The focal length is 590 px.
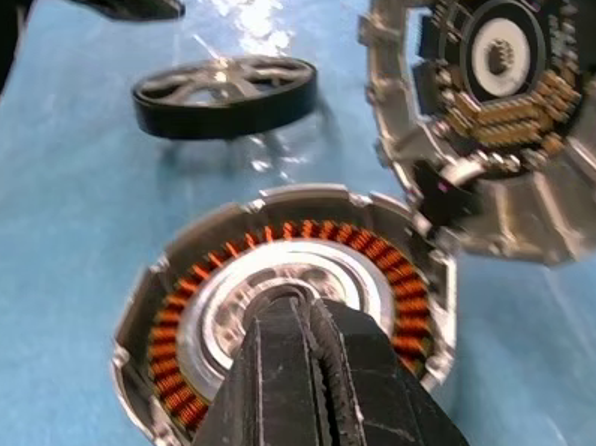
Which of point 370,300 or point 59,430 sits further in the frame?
point 59,430

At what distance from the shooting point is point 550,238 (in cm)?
13.1

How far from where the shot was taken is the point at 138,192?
0.28m

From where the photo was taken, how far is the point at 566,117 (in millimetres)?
127

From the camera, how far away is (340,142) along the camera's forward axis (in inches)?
10.48

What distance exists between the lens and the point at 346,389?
6.9 centimetres

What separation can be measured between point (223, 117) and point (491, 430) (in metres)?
0.16

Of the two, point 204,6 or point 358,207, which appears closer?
point 358,207

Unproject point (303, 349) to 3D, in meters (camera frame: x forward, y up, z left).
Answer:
(0.077, -0.017, -0.001)

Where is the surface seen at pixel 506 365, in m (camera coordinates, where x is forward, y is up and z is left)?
(0.172, -0.041, -0.059)

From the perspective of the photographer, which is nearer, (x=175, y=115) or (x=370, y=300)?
(x=370, y=300)

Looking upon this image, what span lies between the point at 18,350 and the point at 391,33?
0.581 ft

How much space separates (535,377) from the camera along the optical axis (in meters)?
0.17

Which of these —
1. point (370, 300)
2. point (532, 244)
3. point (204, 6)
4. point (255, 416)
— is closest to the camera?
point (255, 416)

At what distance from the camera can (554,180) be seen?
12.9 centimetres

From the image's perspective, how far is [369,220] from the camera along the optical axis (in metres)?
0.18

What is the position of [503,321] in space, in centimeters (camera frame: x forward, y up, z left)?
(18.3, -3.0, -6.2)

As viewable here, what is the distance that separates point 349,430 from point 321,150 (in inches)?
8.19

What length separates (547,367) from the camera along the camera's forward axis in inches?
6.66

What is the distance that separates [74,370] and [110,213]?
87 millimetres

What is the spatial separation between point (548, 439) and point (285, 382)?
0.11 metres

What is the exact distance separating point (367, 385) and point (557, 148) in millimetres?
82

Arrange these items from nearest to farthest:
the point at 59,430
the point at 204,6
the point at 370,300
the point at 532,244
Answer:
the point at 532,244 < the point at 370,300 < the point at 59,430 < the point at 204,6
